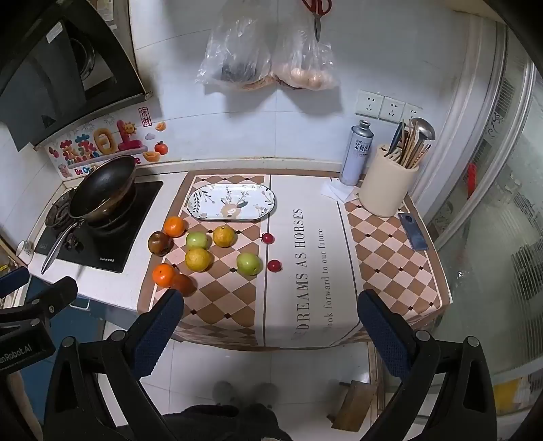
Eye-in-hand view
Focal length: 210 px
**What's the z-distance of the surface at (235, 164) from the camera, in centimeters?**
76.6 centimeters or so.

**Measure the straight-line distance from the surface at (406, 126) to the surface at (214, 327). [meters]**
0.775 meters

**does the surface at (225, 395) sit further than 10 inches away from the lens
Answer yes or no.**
Yes

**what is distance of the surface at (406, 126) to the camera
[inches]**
The camera is 19.0 inches from the surface at (406, 126).

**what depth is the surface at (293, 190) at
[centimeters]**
Estimated at 70.9 centimeters.

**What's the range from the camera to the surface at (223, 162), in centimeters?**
It's about 76.0 centimeters away.

